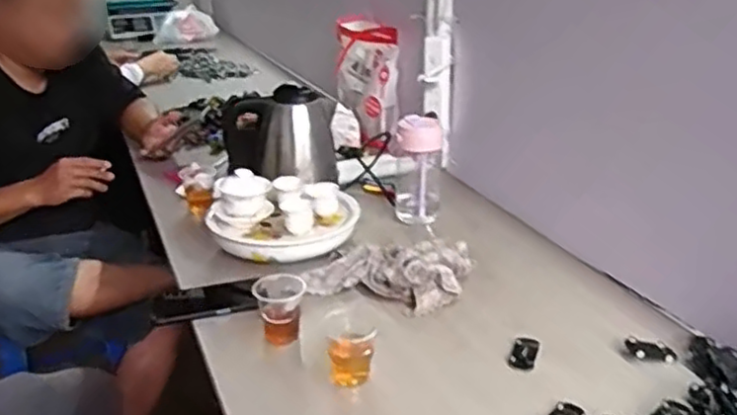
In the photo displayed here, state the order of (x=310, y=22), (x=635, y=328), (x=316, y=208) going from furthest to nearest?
(x=310, y=22) > (x=316, y=208) > (x=635, y=328)

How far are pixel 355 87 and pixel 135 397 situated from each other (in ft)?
2.793

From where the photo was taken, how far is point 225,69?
2.265 m

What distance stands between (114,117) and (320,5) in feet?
4.249

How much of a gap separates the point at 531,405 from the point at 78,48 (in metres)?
1.345

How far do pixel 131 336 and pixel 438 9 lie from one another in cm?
101.6

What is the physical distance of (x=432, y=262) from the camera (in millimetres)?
968

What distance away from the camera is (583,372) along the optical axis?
808 millimetres

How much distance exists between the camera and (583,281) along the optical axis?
3.434ft

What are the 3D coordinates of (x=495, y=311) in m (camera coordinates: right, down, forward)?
(0.176, 0.144, 0.938)

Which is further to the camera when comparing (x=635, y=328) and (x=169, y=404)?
(x=169, y=404)

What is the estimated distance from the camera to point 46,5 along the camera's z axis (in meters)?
1.438

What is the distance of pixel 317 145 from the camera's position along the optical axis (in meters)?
1.257

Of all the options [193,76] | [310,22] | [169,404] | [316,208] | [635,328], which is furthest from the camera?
[310,22]

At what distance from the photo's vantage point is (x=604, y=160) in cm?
121.3

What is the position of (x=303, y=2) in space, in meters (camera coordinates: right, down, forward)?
(-0.261, -0.826, 2.733)

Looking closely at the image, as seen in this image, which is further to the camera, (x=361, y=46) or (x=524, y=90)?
(x=361, y=46)

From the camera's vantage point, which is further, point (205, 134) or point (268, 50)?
point (268, 50)

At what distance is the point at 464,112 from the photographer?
53.80 inches

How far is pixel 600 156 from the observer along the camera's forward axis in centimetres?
122.0

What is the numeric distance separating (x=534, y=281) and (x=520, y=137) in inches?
14.41

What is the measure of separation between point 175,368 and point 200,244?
460mm

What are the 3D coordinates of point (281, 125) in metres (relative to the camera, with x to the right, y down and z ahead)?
(-0.158, -0.147, 1.226)
